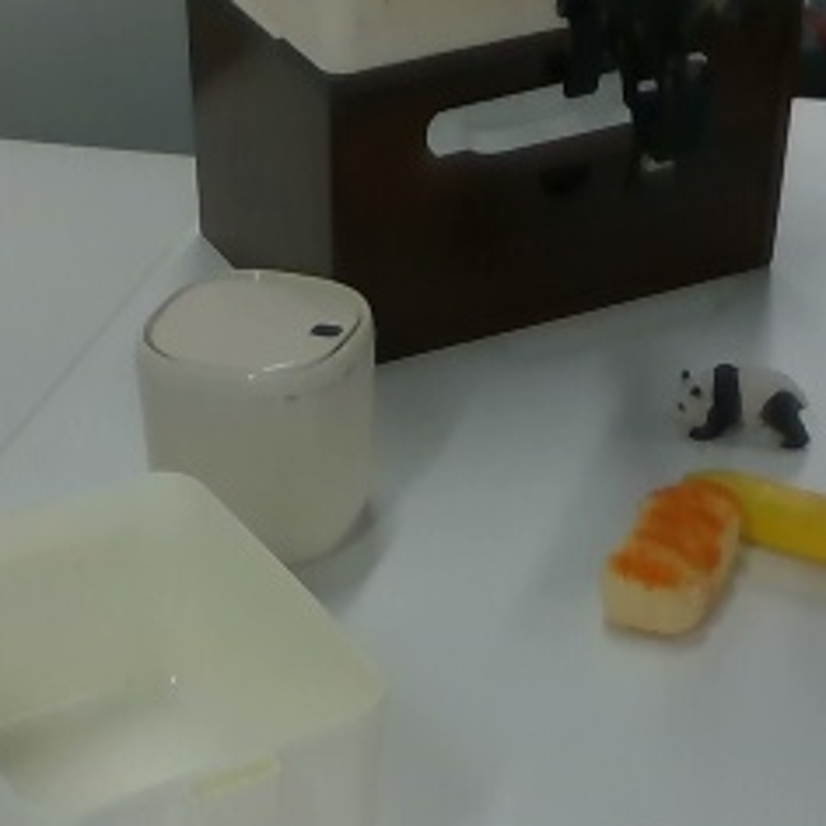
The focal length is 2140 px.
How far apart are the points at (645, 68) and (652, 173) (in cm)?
6.7
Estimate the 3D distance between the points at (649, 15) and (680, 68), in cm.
3.5
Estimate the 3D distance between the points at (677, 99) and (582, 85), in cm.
14.1
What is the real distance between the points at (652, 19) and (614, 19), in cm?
5.3
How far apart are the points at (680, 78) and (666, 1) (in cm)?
4.3
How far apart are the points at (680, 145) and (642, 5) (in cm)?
8.8
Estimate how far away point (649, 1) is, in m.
1.205
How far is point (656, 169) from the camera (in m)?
1.285
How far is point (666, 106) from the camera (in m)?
1.228
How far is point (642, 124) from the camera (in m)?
1.262
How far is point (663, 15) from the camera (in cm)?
121.2
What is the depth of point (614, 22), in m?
1.267
